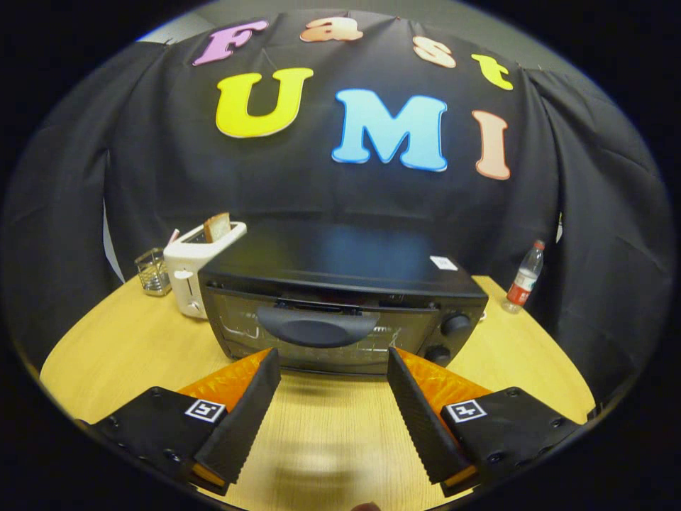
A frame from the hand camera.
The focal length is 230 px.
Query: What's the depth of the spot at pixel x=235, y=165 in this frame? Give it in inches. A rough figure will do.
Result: roughly 24 inches
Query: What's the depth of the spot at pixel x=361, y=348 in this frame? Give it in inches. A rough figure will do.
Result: roughly 9 inches
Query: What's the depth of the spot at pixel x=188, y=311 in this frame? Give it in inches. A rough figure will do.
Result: roughly 13 inches
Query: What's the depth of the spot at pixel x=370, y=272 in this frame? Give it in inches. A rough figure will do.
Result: roughly 9 inches
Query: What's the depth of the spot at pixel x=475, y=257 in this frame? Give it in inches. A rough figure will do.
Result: roughly 30 inches
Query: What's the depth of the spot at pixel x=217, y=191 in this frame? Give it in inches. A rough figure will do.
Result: roughly 25 inches
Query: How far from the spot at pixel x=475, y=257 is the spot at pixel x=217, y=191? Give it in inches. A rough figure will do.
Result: roughly 37 inches
